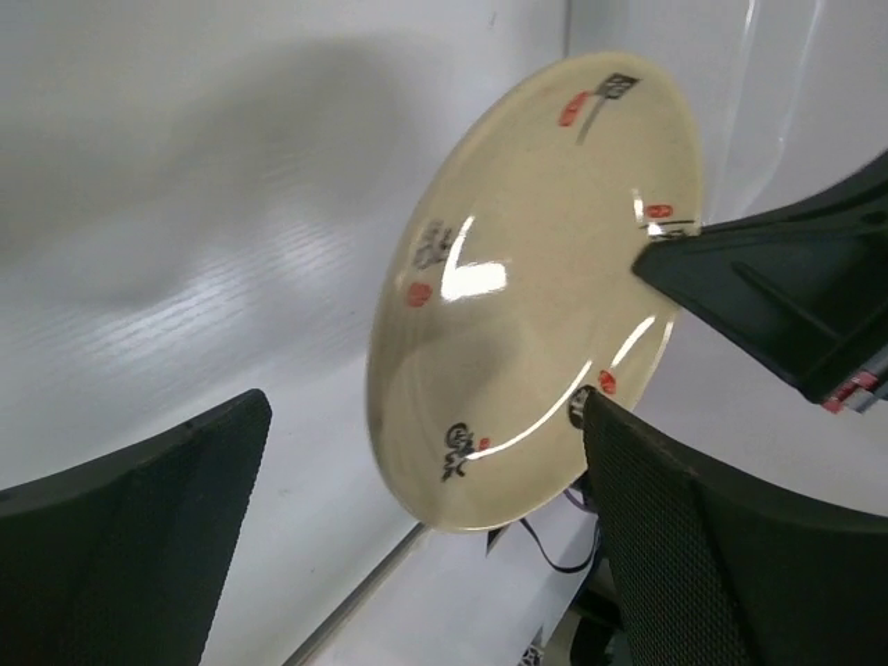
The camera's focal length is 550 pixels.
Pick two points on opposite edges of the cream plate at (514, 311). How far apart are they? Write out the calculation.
Real size ~ 14.3 cm
Edges: (434, 527), (632, 56)
Size in pixels = sqrt((632 - 434)**2 + (527 - 56)**2) = 511 px
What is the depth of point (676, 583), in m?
0.086
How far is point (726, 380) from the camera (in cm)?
73.9
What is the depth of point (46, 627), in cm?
6.8
